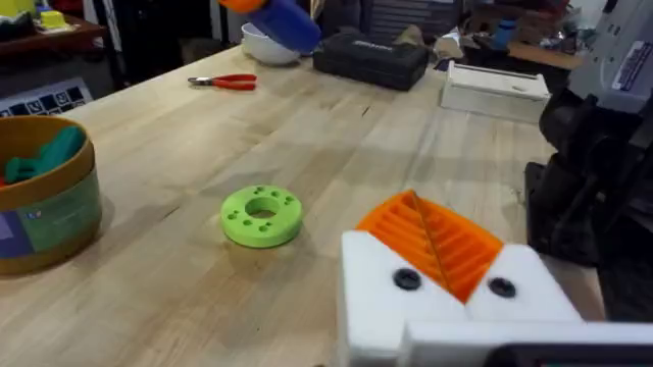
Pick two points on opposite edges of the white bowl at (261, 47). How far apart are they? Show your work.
Actual size ≈ 11.6 cm
Edges: (242, 34), (288, 63)
Size in pixels = √((288 − 242)² + (63 − 34)²) = 54 px
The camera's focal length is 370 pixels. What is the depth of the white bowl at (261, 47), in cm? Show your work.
Depth = focal length × actual size ÷ size in pixels = 370 × 11.6 ÷ 54 = 79.5 cm
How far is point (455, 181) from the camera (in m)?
0.518
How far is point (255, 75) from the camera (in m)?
0.761
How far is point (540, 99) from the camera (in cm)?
67.8
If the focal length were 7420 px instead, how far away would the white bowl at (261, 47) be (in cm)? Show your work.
Depth = focal length × actual size ÷ size in pixels = 7420 × 11.6 ÷ 54 = 1593.9 cm
